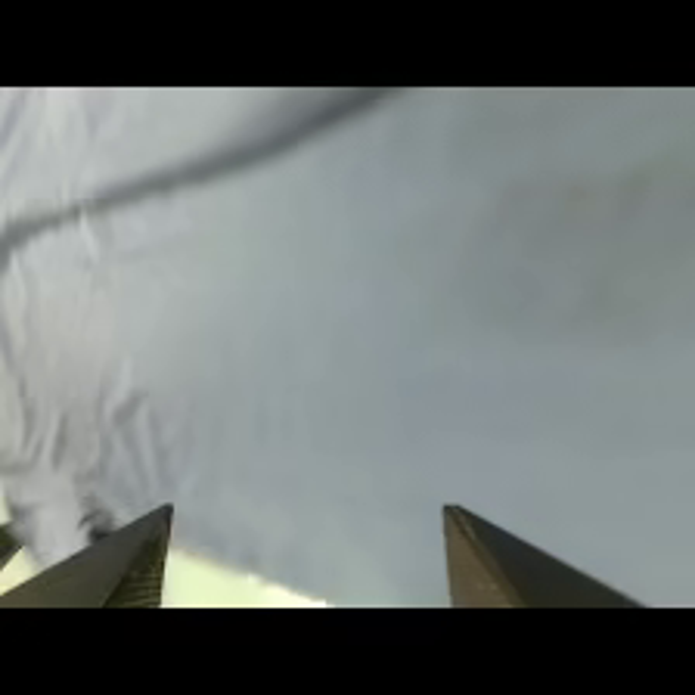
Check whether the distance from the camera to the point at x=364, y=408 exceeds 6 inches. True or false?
true

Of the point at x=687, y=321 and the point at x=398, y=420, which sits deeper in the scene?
the point at x=398, y=420

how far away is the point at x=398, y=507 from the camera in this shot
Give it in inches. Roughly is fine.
12 inches

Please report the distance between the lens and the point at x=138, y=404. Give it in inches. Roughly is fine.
17 inches

